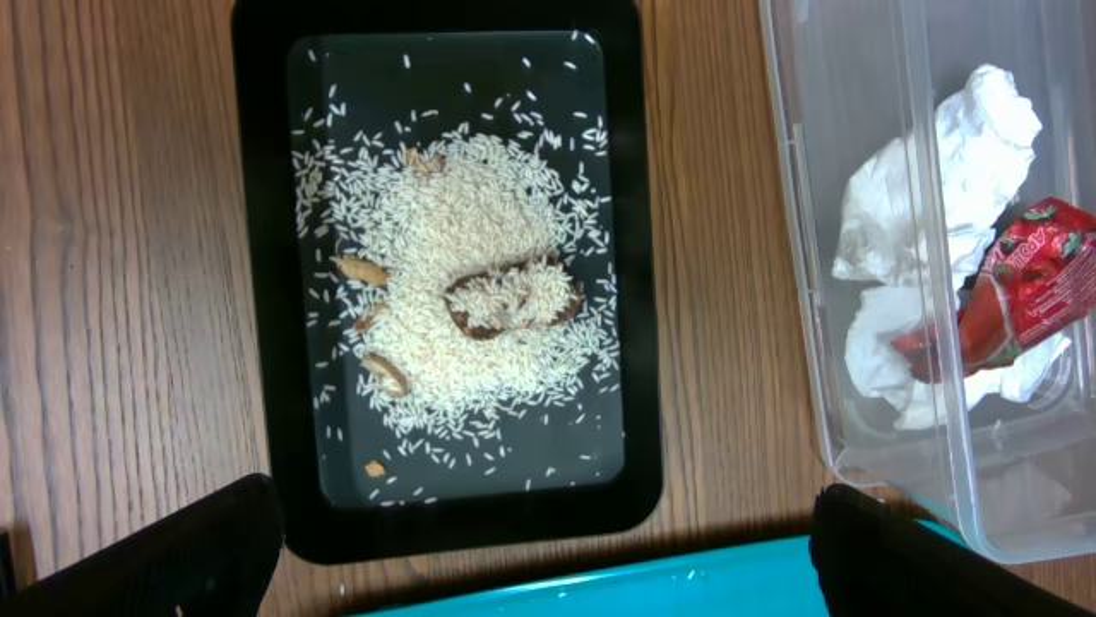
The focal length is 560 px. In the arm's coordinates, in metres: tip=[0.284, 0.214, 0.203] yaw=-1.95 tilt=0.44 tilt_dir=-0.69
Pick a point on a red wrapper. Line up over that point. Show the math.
Red wrapper: pixel (1033, 297)
Going straight down, the gripper lands at: (493, 360)
Offset right in the picture: about 0.293 m
Offset up in the picture: about 0.035 m
Picture right, in the arm's axes = (cos(yaw), sin(yaw)) = (cos(-1.95), sin(-1.95)) = (-0.370, -0.929)
Picture up, in the arm's axes = (-sin(yaw), cos(yaw)) = (0.929, -0.370)
Move = offset right * picture right + offset up * picture up = 0.293 * (-0.370, -0.929) + 0.035 * (0.929, -0.370) = (-0.076, -0.285) m
New position = tip + move = (0.284, 0.214) + (-0.076, -0.285) = (0.208, -0.071) m
Distance to move = sqrt((-0.076)^2 + (-0.285)^2) = 0.295 m
Already lined up (within 0.02 m)? 0.295 >= 0.02, so no
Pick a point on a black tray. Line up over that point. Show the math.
Black tray: pixel (600, 496)
Going straight down, the gripper lands at: (493, 360)
Offset right in the picture: about 0.060 m
Offset up in the picture: about -0.078 m
Picture right, in the arm's axes = (cos(yaw), sin(yaw)) = (cos(-1.95), sin(-1.95)) = (-0.370, -0.929)
Picture up, in the arm's axes = (-sin(yaw), cos(yaw)) = (0.929, -0.370)
Move = offset right * picture right + offset up * picture up = 0.060 * (-0.370, -0.929) + (-0.078) * (0.929, -0.370) = (-0.095, -0.027) m
New position = tip + move = (0.284, 0.214) + (-0.095, -0.027) = (0.189, 0.187) m
Distance to move = sqrt((-0.095)^2 + (-0.027)^2) = 0.099 m
Already lined up (within 0.02 m)? 0.099 >= 0.02, so no
